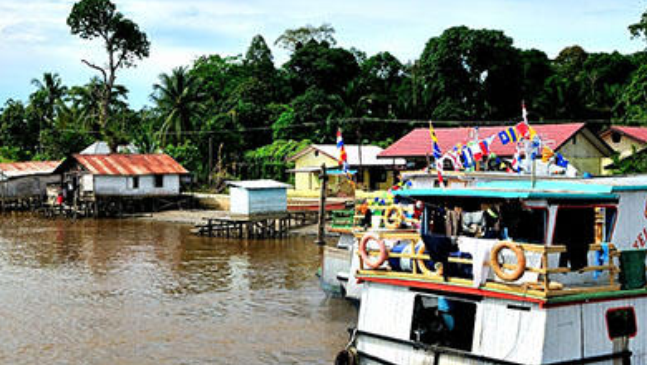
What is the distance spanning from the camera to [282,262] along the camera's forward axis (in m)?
33.8

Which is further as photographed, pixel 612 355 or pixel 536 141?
pixel 536 141

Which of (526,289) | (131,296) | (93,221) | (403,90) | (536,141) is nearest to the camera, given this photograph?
(526,289)

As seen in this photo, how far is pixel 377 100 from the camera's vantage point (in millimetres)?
69754

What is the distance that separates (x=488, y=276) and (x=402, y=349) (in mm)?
2024

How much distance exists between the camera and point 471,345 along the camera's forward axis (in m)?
13.2

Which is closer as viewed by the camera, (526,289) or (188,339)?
(526,289)

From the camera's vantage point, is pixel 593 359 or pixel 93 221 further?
pixel 93 221

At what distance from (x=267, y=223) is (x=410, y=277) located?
31.3 m

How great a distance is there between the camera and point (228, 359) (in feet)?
61.4

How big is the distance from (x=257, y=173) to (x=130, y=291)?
38.5 metres

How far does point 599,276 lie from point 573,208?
118 cm

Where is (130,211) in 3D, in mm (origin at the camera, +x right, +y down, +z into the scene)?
(-13605, 2087, 55256)

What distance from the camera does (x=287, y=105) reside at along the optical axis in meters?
71.9

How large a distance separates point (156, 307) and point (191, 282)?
14.6 feet

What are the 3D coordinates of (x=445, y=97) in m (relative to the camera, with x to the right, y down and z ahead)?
(9.89, -7.07, 66.96)

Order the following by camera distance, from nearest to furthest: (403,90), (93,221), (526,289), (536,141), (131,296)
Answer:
(526,289), (536,141), (131,296), (93,221), (403,90)

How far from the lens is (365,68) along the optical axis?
77681mm

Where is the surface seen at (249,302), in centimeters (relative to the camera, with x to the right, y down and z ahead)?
(-235, 377, 2528)

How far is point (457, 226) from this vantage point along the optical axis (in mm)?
16085

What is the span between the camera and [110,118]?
76.9 meters

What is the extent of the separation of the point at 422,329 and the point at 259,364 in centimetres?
561

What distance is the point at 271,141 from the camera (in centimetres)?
6972
